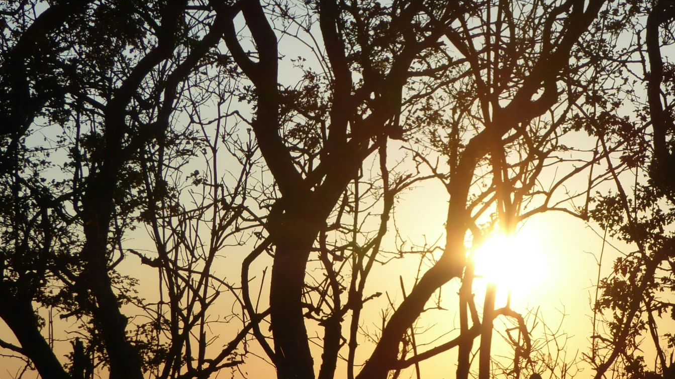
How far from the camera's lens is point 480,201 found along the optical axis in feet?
46.3

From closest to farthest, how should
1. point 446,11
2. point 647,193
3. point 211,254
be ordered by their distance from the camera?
point 647,193 < point 446,11 < point 211,254

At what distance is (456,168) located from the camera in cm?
1378

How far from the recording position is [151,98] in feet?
49.2

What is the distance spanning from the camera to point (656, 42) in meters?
12.3

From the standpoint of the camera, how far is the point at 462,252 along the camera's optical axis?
42.3ft

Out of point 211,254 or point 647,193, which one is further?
point 211,254

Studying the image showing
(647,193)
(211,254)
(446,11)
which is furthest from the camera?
(211,254)

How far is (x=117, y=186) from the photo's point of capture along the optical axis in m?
13.1

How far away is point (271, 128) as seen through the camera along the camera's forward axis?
527 inches

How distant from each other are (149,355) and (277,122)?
162 inches

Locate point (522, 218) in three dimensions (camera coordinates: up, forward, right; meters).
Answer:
(-0.46, 14.38, 2.96)

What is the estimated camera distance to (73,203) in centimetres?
1331

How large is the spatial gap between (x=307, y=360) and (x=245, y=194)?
15.4 feet

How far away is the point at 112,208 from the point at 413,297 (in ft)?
14.4

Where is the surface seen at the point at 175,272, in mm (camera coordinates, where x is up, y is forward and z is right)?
(-1502, 16671, -2864)

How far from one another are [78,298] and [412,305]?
15.8ft

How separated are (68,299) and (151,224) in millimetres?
2069

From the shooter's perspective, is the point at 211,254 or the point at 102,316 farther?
the point at 211,254

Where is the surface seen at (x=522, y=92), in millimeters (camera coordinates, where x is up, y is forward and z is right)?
(1358, 12581, 2575)

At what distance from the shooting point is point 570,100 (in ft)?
43.1

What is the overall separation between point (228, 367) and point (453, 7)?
21.2 ft
